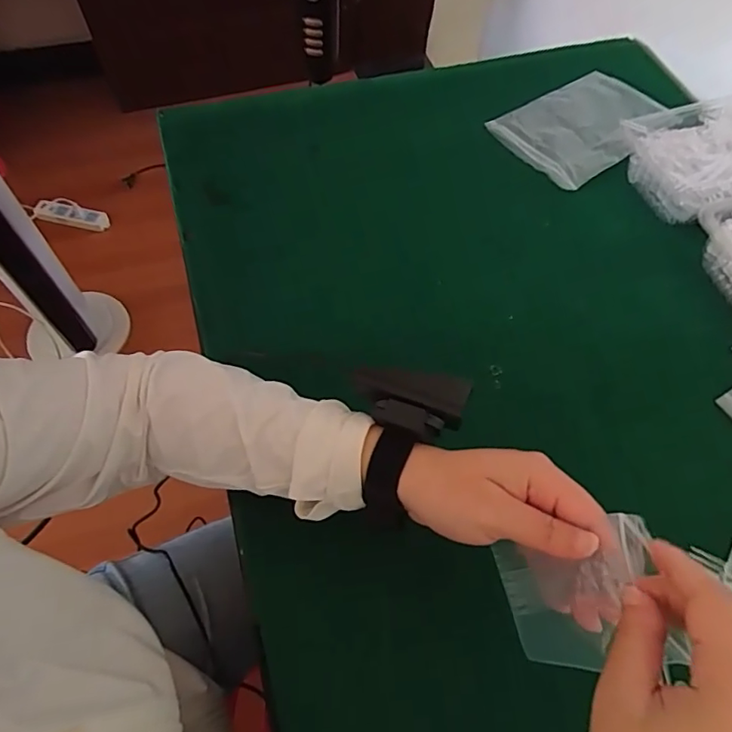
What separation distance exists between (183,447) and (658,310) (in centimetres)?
43.0

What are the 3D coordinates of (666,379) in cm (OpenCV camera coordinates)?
(25.5, 1.2, 44.8)

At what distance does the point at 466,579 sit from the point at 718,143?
1.593 ft

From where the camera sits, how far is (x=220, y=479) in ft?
1.178

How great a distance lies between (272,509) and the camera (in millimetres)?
519

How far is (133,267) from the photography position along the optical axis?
4.541 feet

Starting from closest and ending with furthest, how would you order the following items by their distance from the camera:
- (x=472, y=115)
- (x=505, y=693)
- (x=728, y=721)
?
(x=728, y=721) → (x=505, y=693) → (x=472, y=115)

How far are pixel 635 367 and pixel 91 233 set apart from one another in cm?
145.0

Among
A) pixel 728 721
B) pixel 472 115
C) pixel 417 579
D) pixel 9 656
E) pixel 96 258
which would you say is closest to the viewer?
pixel 728 721

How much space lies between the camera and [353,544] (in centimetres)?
50.9

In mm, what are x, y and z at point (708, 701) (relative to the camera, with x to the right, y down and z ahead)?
(118, 116, 182)

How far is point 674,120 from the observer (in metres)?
0.534

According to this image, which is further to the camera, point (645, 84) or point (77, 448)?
point (645, 84)

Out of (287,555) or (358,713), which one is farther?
(287,555)

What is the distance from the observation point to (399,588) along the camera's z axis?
1.608 ft

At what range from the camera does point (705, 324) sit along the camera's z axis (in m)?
0.477

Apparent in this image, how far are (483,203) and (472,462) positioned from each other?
335 mm

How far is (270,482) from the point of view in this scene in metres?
0.345

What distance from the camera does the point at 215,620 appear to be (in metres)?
0.518

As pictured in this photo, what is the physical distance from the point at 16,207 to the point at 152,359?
761 mm

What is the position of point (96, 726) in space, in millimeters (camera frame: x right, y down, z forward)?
(-138, 184, 270)

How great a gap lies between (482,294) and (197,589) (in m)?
0.419

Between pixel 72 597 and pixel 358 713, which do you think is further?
pixel 358 713
